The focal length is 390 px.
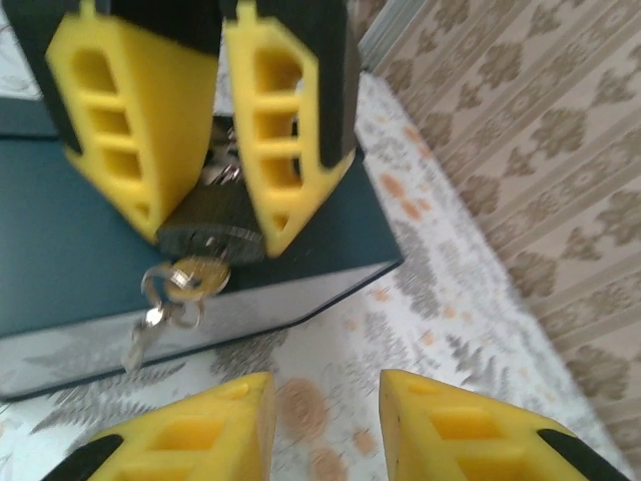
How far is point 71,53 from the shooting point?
8.5 centimetres

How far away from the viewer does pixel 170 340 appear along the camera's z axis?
18.7 cm

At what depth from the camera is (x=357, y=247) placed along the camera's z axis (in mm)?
174

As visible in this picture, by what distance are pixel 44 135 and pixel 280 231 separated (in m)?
0.082

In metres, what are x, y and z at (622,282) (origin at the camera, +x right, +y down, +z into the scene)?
(0.358, 0.050, 0.463)

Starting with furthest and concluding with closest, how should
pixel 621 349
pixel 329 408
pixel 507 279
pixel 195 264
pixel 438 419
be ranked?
1. pixel 507 279
2. pixel 621 349
3. pixel 329 408
4. pixel 195 264
5. pixel 438 419

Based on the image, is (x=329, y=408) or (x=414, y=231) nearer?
(x=329, y=408)

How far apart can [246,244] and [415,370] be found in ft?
0.919

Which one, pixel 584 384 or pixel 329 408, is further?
pixel 584 384

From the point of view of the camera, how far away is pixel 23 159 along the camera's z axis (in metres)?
0.115

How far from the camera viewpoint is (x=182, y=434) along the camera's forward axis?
7.2 centimetres

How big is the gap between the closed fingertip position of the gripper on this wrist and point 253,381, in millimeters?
19

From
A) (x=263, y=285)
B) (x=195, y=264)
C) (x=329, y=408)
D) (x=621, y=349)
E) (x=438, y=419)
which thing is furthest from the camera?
(x=621, y=349)

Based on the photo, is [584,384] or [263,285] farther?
[584,384]

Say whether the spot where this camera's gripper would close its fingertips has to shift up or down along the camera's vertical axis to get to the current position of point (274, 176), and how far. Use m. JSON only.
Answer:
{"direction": "up", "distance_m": 0.052}

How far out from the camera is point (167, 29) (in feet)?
0.331

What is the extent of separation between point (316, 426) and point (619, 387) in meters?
0.417

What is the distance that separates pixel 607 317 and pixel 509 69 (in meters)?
0.365

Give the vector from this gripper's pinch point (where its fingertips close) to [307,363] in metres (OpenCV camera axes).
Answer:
(-0.013, 0.055, 0.194)

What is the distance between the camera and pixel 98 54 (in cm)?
8.7

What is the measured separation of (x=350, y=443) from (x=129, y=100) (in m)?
0.256

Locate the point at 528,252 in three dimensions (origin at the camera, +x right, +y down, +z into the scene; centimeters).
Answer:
(28.9, 1.7, 54.9)

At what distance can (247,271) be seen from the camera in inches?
5.49

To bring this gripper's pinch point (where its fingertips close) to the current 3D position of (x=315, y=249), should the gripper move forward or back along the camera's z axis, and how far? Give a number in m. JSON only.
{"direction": "forward", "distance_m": 0.068}

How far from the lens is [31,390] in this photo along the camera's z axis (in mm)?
175

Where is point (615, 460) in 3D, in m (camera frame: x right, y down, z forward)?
(0.327, 0.247, 0.434)

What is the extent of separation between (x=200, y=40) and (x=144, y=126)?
0.134 feet
